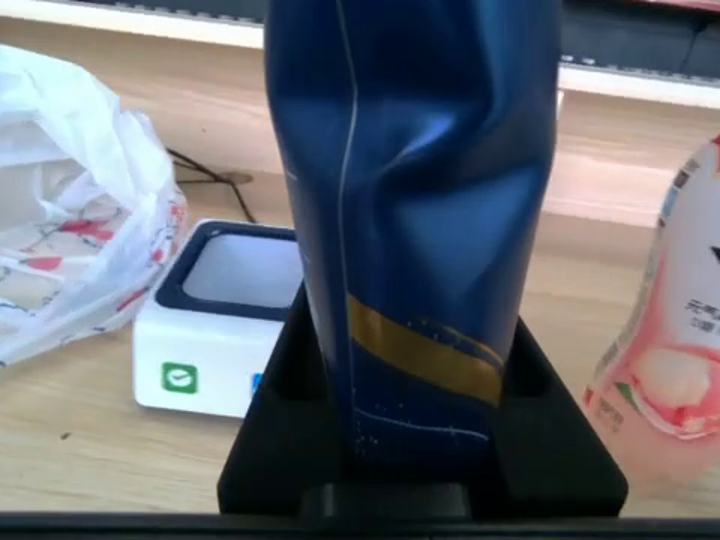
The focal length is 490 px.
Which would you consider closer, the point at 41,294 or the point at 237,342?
the point at 237,342

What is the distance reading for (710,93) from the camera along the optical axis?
0.447 meters

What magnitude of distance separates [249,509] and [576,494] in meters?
0.043

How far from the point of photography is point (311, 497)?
0.063 meters

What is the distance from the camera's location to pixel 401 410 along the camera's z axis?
0.066 metres

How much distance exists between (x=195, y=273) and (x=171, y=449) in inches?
3.64

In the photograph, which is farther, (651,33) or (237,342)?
(651,33)

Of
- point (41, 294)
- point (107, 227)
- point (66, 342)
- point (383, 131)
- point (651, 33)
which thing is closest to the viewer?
point (383, 131)

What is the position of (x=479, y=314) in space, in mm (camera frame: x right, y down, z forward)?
(15, 6, 61)

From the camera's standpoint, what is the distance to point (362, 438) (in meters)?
0.069

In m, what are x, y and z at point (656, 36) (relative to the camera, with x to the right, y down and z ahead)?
(1.126, -0.888, 1.864)

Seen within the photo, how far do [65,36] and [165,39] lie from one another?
11.8 cm

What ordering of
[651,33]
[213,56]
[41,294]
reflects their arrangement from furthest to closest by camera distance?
[651,33] > [213,56] > [41,294]

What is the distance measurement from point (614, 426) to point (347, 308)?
254 millimetres

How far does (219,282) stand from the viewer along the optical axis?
0.273 m

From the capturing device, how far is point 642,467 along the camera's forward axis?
25.5 centimetres

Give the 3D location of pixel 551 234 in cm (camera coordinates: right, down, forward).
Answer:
(20.9, -3.8, 54.0)

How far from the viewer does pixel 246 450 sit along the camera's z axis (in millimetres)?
71

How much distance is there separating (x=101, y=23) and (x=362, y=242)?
1.806 ft

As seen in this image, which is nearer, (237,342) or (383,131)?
(383,131)

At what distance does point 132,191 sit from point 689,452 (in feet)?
1.454

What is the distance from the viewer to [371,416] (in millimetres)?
67

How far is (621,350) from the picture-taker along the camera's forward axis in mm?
262
